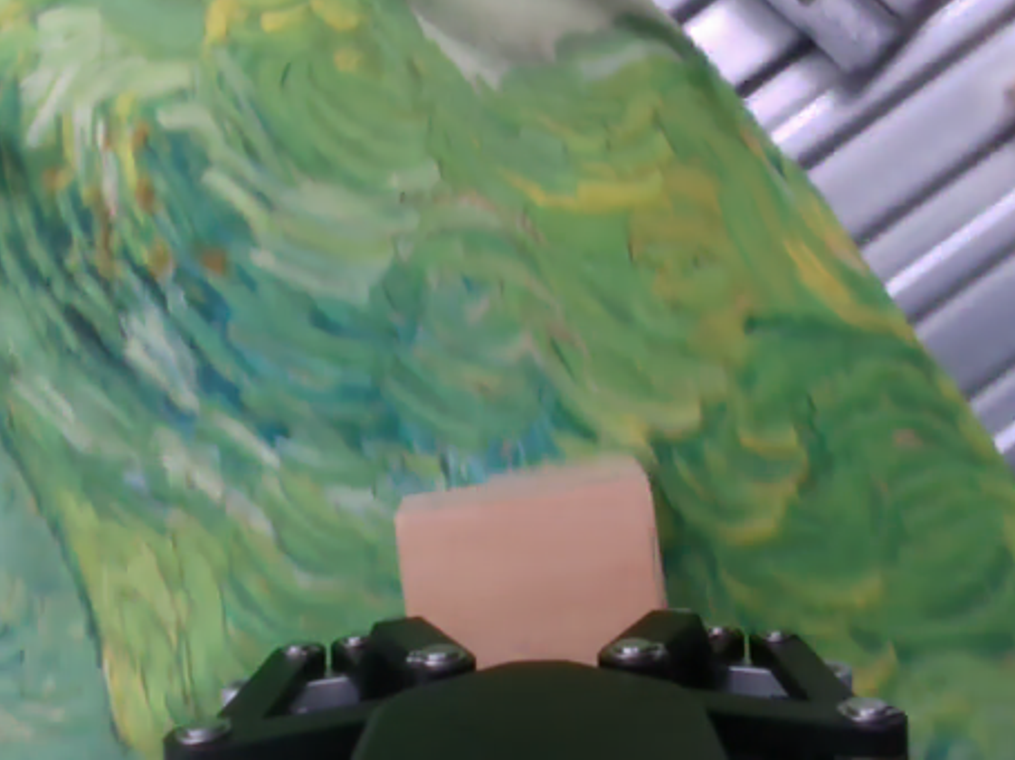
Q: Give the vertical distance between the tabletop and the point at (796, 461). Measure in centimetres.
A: Relative to the tabletop, the height of the point at (796, 461) is 0.0 cm.
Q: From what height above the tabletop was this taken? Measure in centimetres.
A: The camera is 41.4 cm above the tabletop.
